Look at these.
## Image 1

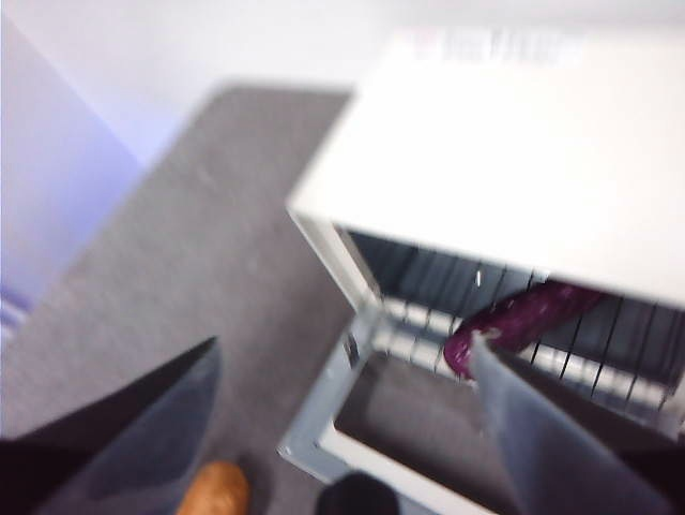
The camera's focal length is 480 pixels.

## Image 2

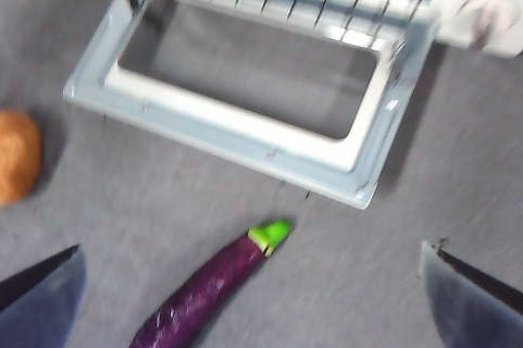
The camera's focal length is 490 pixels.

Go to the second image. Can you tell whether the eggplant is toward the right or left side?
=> Left
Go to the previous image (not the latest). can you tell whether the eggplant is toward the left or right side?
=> Right
